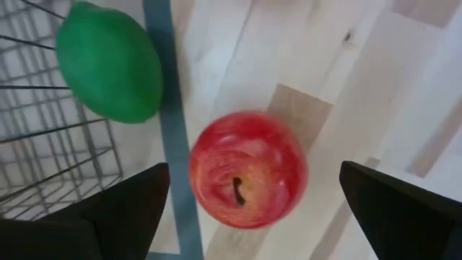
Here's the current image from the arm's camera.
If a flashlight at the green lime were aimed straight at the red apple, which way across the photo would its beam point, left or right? right
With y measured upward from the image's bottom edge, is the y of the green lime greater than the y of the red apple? yes
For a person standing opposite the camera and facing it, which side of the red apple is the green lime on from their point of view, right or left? right
